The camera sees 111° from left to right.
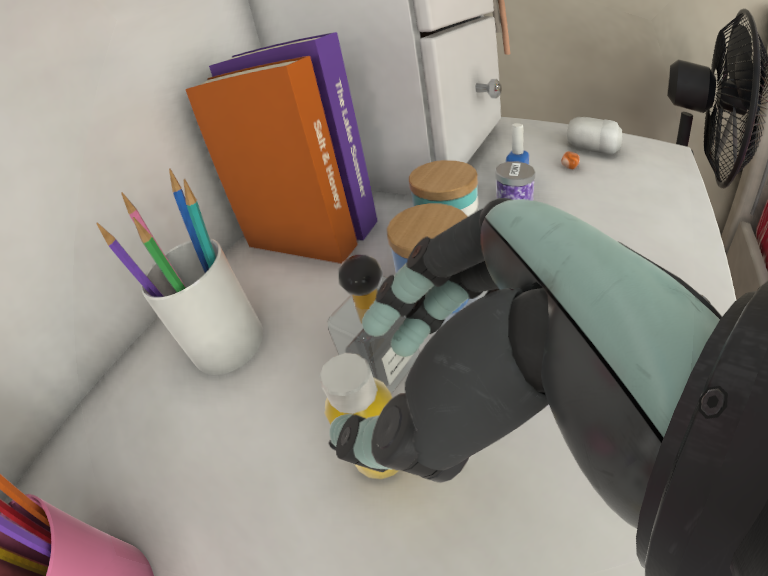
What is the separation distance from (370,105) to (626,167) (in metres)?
0.349

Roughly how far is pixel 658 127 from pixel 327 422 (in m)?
1.386

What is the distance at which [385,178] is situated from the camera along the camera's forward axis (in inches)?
18.28

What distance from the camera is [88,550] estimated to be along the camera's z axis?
142 mm

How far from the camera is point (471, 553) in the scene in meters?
0.182

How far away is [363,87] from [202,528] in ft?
1.407

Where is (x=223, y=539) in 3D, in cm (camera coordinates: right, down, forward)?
(-10.3, 16.2, 20.4)

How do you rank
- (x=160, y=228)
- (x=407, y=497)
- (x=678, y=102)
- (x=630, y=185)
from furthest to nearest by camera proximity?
1. (x=678, y=102)
2. (x=630, y=185)
3. (x=160, y=228)
4. (x=407, y=497)

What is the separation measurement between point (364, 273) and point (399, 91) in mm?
256

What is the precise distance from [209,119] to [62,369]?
0.281 metres

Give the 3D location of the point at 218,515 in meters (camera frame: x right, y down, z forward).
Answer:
(-0.110, 0.151, 0.217)

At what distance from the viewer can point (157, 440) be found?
26.6 centimetres

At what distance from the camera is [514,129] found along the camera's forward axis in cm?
41.2

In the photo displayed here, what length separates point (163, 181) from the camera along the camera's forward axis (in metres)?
0.352

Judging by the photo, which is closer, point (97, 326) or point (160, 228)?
point (97, 326)

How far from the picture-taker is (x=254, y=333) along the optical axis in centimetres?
31.9

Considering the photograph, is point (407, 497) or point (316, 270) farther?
point (316, 270)

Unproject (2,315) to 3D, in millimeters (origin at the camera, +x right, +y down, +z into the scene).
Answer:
(-325, 23, 225)

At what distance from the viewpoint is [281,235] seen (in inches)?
15.85

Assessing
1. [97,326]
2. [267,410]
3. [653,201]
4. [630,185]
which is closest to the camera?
[267,410]

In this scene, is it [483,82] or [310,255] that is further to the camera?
[483,82]

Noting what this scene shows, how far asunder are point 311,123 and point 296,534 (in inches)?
11.83

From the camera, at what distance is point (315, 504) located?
0.717 ft
